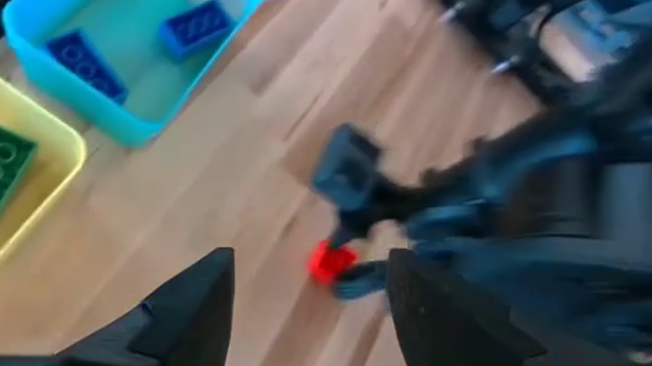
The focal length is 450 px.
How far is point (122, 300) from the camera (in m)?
0.327
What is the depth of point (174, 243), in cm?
35.7
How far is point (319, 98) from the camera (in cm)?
46.8
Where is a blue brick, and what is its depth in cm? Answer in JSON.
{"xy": [71, 49], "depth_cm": 33.8}
